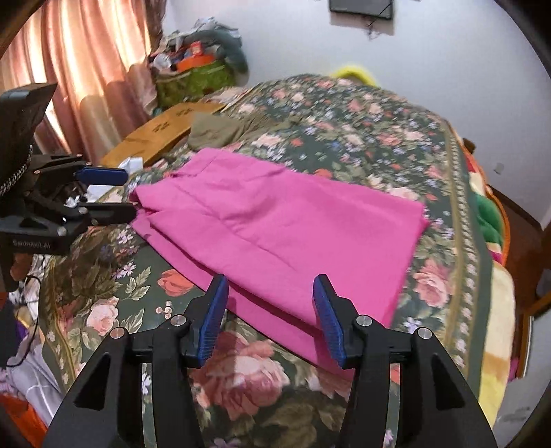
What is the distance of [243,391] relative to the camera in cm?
10.0

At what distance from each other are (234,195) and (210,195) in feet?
0.085

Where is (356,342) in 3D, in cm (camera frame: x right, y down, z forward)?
(3.3, 4.3, 6.8)

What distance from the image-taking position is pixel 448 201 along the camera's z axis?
0.858 feet

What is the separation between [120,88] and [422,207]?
1.988 meters

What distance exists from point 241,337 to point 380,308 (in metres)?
0.124

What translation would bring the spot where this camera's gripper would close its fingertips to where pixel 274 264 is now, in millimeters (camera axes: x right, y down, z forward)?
(2, -9, 33)

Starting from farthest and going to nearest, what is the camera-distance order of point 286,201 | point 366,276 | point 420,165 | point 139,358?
point 420,165
point 286,201
point 366,276
point 139,358

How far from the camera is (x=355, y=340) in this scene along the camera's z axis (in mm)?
68

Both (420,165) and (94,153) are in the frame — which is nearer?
(420,165)

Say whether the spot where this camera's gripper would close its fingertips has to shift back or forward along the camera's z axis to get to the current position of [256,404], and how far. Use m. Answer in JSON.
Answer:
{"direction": "back", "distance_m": 0.034}

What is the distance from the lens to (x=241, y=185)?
242 millimetres

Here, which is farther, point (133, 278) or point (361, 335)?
point (133, 278)

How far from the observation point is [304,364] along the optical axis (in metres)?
0.122

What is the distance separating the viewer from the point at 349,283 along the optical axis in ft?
0.593

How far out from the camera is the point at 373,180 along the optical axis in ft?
1.100

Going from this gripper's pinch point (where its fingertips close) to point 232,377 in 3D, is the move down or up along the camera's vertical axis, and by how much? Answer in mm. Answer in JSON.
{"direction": "down", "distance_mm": 54}

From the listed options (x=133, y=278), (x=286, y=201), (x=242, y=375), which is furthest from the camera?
(x=286, y=201)

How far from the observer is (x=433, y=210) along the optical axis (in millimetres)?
253

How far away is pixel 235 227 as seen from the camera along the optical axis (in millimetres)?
194

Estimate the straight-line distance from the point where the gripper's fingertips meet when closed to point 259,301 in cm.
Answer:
2.0

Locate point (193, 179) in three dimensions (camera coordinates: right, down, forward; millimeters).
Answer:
(-96, -62, 251)

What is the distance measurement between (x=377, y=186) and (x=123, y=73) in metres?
1.956

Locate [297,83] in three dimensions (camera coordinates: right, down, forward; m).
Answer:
(0.105, -0.543, 0.657)

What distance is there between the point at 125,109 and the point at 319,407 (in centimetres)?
197.1

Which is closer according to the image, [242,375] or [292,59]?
[242,375]

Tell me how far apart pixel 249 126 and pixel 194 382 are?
589mm
